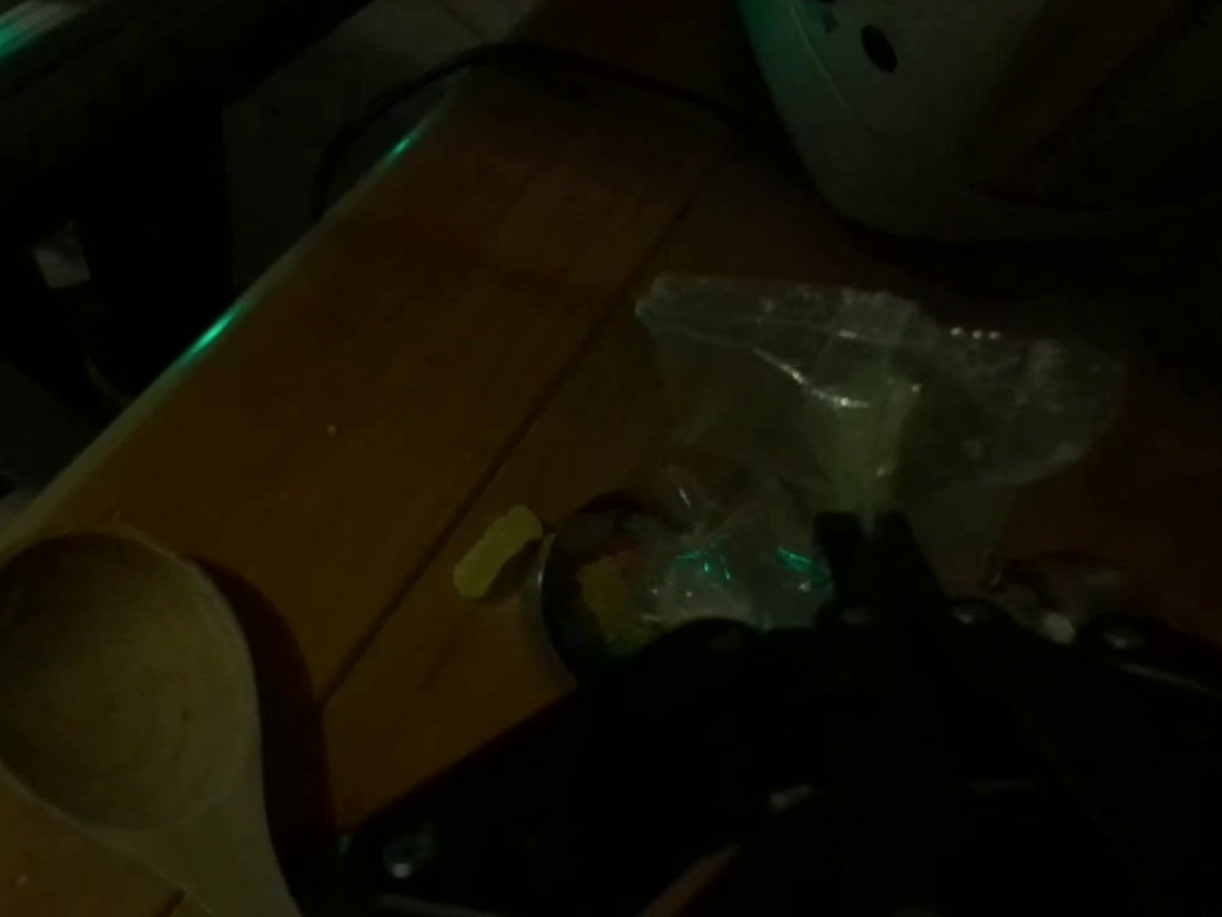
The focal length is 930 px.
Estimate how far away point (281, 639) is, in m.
0.243
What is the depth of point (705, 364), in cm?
18.8
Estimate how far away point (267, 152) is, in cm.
111.5
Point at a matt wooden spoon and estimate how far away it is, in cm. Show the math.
Location: (119, 693)
Edge pixels: (79, 534), (140, 862)
Size in the image = √((140 − 79)² + (862 − 534)²) = 334 px
Real size ≈ 7.6 cm
Depth = focal length × real size / size in the image = 930 × 7.6 / 334 = 21.2 cm
